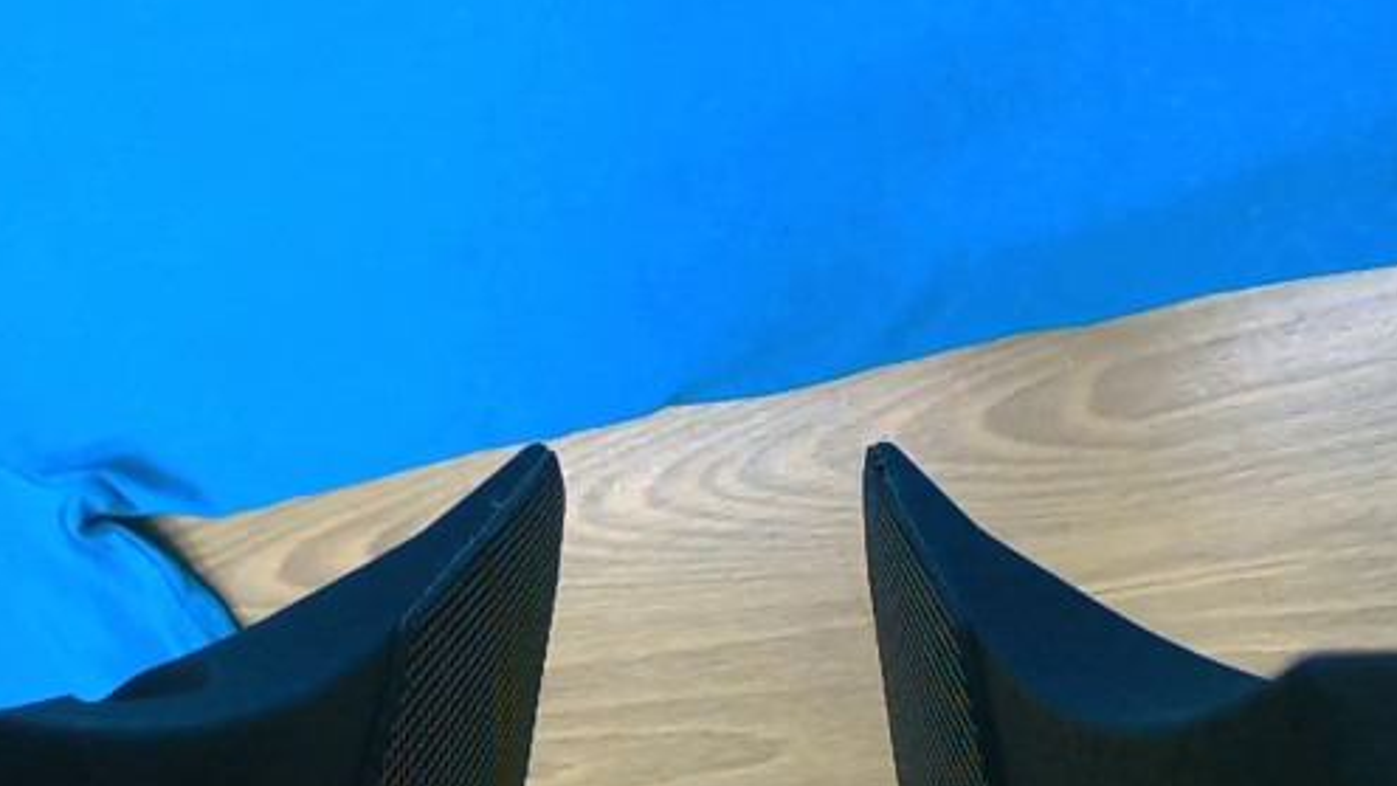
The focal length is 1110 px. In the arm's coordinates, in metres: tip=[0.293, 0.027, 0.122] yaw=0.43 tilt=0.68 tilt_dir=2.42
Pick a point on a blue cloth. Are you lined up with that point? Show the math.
Blue cloth: at (395, 54)
Where the gripper would land if lowered vertically: (872, 288)
Error right in the picture ≈ -0.117 m
Error up in the picture ≈ 0.052 m
Picture right, in the arm's axes = (cos(yaw), sin(yaw)) = (cos(0.43), sin(0.43)) = (0.909, 0.417)
Picture up, in the arm's axes = (-sin(yaw), cos(yaw)) = (-0.417, 0.909)
Move = error right * picture right + error up * picture up = -0.117 * (0.909, 0.417) + 0.052 * (-0.417, 0.909) = (-0.128, -0.002) m
Target = tip + move = (0.293, 0.027) + (-0.128, -0.002) = (0.165, 0.025) m
Distance to move = sqrt((-0.128)^2 + (-0.002)^2) = 0.128 m
Lined up (within 0.02 m)? 0.128 >= 0.02, so no
